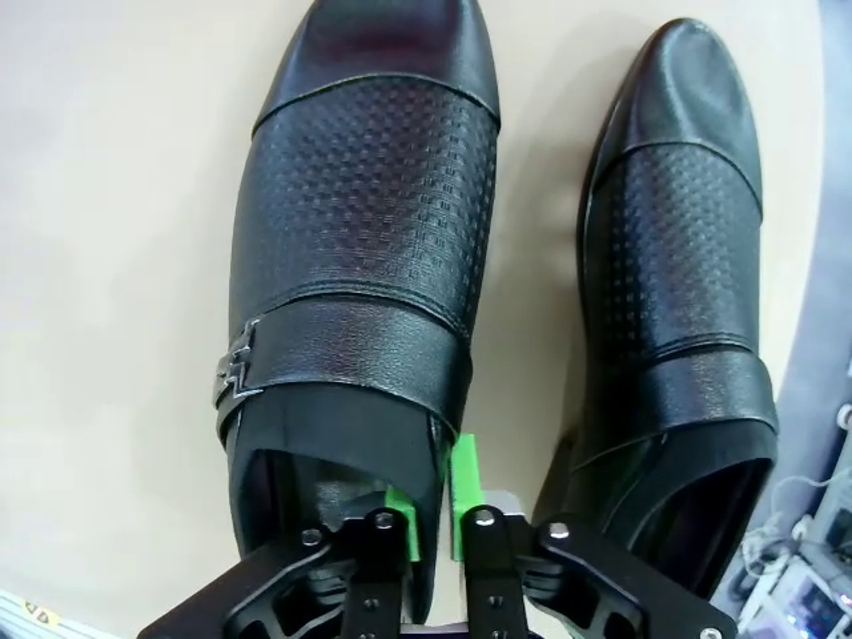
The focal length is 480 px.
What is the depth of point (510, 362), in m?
0.210
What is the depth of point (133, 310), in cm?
19.1
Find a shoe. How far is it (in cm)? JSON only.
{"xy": [362, 225], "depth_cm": 13.0}
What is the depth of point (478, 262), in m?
0.149
